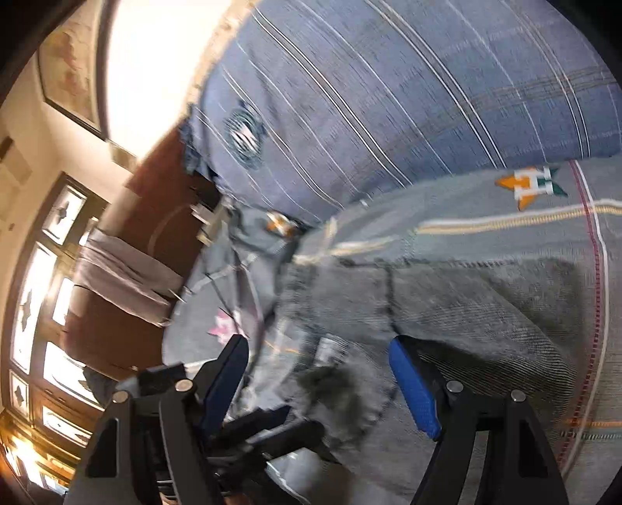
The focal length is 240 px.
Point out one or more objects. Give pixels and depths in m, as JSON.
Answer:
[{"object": "grey cloth", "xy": [117, 280], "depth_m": 0.523}]

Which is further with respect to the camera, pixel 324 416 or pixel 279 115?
pixel 279 115

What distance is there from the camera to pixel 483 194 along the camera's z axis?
0.24 m

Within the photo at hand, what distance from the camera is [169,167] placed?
638 mm

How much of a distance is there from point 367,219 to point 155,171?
2.289ft

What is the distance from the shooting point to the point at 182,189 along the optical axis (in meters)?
0.67

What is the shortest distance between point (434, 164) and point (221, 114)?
46.2cm

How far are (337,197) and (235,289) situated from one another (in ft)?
0.96

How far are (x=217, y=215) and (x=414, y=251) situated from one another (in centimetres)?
58.5

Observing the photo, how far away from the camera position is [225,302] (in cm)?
50.8

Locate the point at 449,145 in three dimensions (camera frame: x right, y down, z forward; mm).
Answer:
(186, -176, 259)

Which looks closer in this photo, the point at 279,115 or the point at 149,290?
the point at 279,115

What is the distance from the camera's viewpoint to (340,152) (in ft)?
1.20

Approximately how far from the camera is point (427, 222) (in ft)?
0.96

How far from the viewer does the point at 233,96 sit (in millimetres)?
381

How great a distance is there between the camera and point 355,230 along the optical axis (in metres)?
0.41

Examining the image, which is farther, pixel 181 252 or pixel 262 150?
pixel 181 252

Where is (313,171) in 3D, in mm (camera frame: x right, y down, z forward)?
(-3, -193, 426)
